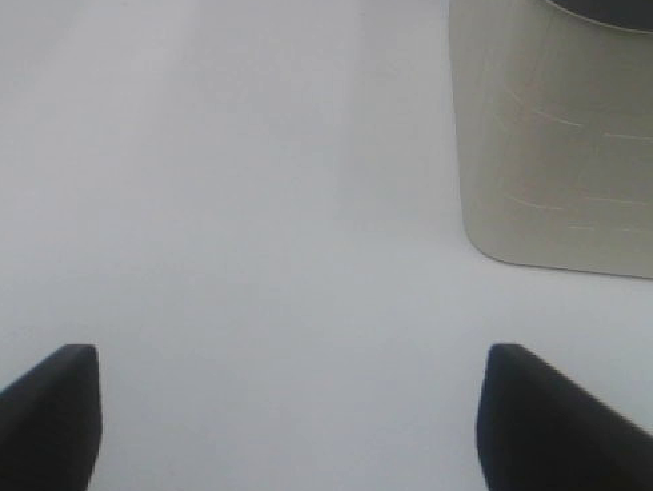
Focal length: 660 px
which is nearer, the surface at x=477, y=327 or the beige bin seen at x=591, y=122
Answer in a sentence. The beige bin seen at x=591, y=122 is closer to the camera.
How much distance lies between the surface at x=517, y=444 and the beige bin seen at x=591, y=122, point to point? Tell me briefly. roughly 24.6 cm
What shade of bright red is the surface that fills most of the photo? It isn't red; it's pale grey.
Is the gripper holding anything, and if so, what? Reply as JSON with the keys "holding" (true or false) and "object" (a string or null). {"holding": false, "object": null}
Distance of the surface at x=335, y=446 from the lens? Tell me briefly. Looks like 34.4 cm.
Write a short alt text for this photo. Open gripper over a pale surface near a beige container
